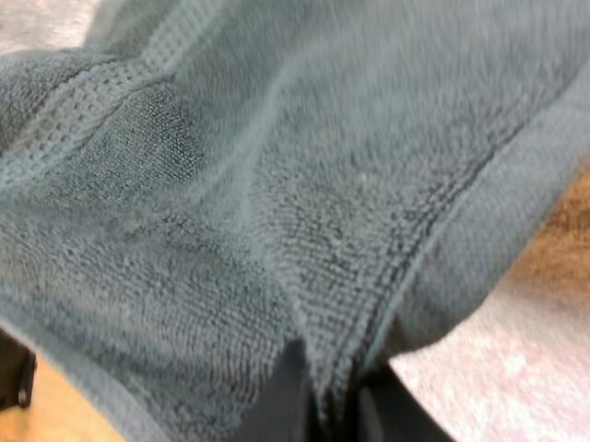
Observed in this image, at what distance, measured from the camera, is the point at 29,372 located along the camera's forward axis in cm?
43.2

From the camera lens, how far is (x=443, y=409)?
29.1 cm

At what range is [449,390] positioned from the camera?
28.9 centimetres

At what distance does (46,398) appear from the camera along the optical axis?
427 millimetres

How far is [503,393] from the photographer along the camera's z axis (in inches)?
10.90

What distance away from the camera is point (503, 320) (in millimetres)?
270

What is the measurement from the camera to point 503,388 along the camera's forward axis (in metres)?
0.28

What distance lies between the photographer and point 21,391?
1.435 feet

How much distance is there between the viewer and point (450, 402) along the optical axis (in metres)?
0.29
